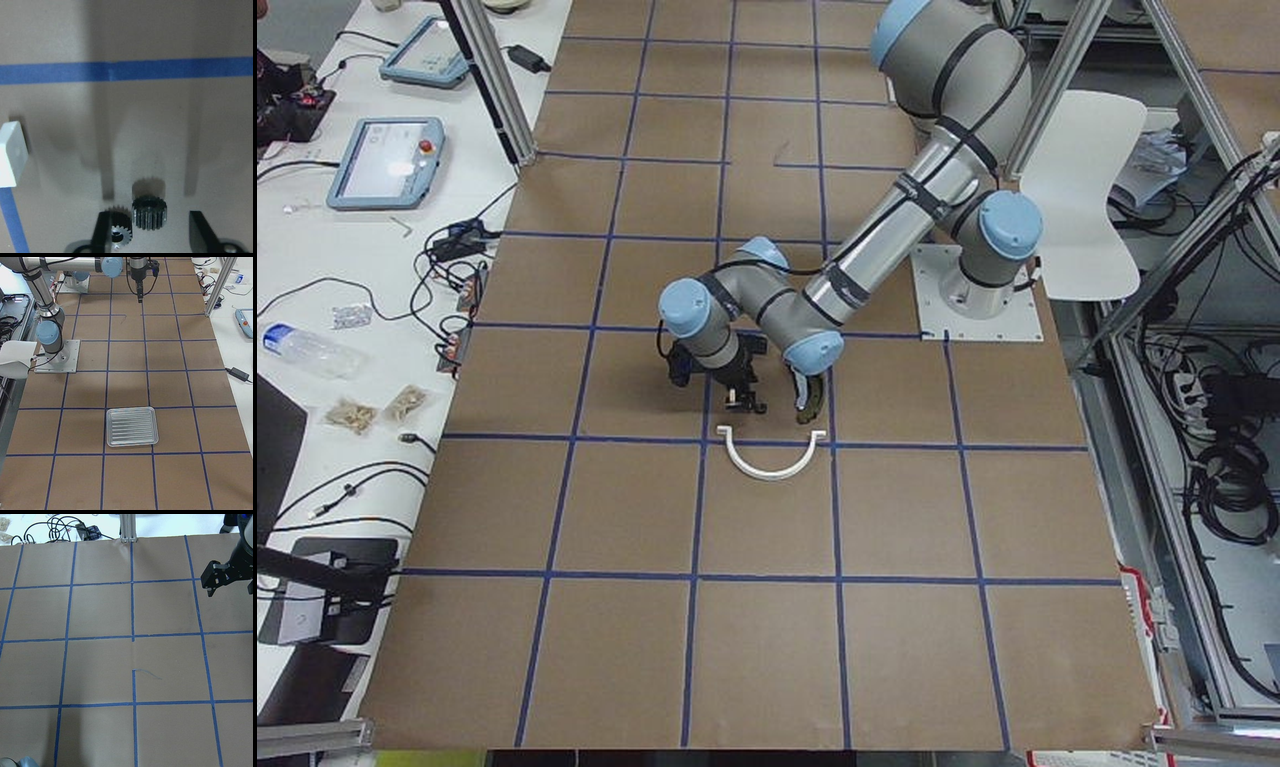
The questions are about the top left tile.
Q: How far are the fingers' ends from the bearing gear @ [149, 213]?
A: 0.5 inches
